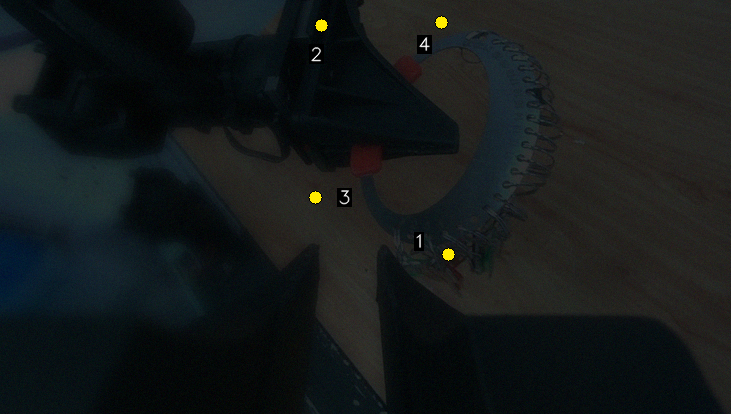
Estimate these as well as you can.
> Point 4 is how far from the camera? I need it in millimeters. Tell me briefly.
The depth is 536 millimeters.
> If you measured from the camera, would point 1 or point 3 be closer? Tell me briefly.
Point 1 is the nearer one.
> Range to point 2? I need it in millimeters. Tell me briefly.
It's 213 millimeters away.
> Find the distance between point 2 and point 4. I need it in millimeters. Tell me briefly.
Around 386 millimeters.
